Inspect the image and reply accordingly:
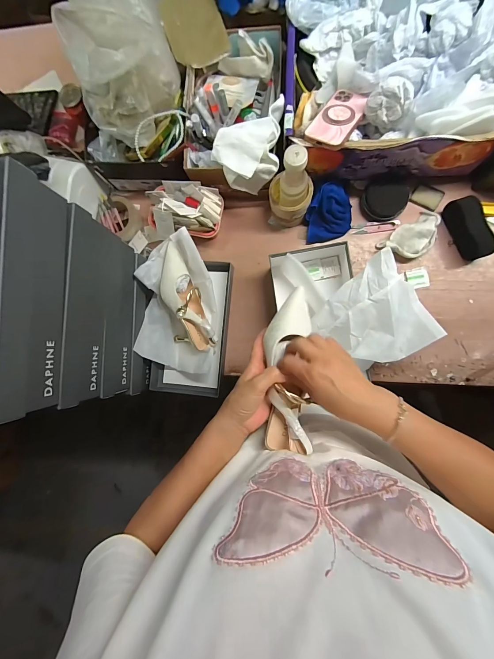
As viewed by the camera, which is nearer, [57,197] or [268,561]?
[268,561]

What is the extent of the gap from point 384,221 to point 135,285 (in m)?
0.56

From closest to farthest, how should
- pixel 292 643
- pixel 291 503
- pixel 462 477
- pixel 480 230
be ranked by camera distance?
pixel 292 643 → pixel 291 503 → pixel 462 477 → pixel 480 230

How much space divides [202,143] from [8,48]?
614 millimetres

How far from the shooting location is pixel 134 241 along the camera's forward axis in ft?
2.25

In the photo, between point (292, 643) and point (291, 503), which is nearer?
point (292, 643)

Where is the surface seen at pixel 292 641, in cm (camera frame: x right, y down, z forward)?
(2.8, 19.0, 17.4)

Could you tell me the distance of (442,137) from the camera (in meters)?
0.49

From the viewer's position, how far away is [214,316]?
662mm

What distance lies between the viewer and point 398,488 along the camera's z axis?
0.27 meters

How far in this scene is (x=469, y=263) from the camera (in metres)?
0.61

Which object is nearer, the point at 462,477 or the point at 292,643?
the point at 292,643

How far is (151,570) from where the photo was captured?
23.8 cm

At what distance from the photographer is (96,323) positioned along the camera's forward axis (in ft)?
1.57

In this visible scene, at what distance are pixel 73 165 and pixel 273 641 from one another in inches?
31.38

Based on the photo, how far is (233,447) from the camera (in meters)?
0.39

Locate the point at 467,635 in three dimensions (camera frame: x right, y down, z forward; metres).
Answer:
(0.133, 0.185, 0.172)

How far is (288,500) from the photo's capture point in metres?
0.26

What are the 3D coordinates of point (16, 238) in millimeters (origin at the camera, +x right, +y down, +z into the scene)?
(-268, -106, 330)

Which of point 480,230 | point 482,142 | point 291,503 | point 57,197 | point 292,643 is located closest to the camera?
point 292,643

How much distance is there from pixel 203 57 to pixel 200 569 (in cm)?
84.0

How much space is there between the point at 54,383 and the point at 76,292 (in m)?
0.14

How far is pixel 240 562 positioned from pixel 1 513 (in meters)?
1.66
